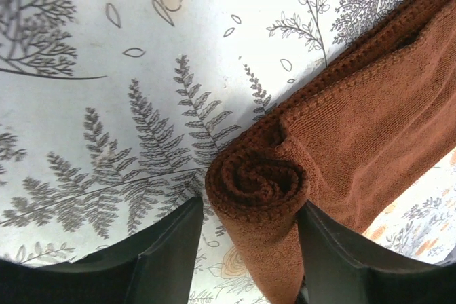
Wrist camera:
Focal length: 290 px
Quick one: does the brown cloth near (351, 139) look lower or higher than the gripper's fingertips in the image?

The brown cloth near (351, 139) is higher in the image.

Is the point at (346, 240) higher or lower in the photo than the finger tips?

In the photo, the point at (346, 240) appears lower than the finger tips.

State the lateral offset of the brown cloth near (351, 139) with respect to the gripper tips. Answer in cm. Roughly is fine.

6 cm to the right, roughly.

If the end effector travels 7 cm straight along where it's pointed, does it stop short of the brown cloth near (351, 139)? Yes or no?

no

